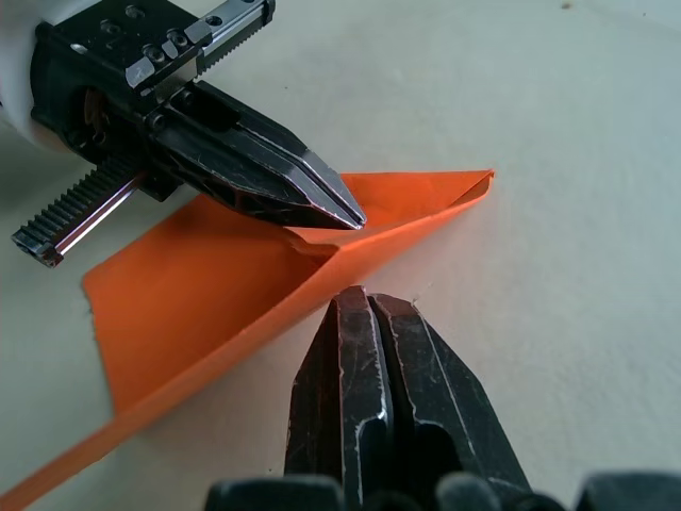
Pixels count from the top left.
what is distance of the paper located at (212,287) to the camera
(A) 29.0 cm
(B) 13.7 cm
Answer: (B) 13.7 cm
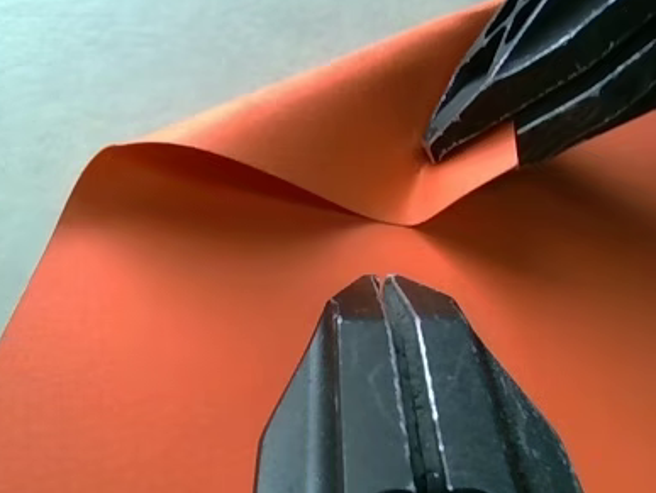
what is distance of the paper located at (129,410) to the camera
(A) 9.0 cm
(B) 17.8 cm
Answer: (A) 9.0 cm
